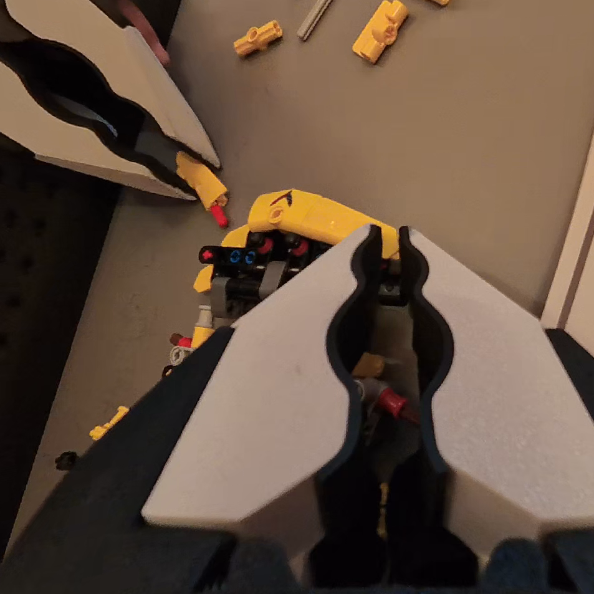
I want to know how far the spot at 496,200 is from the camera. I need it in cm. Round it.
Maybe 16 cm.
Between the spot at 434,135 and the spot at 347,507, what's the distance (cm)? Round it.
About 14 cm.
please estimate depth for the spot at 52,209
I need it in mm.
Maybe 296 mm.
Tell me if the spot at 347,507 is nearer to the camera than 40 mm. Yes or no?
No.
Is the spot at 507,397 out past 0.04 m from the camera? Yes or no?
Yes.
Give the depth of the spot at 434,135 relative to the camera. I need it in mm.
Maybe 179 mm.
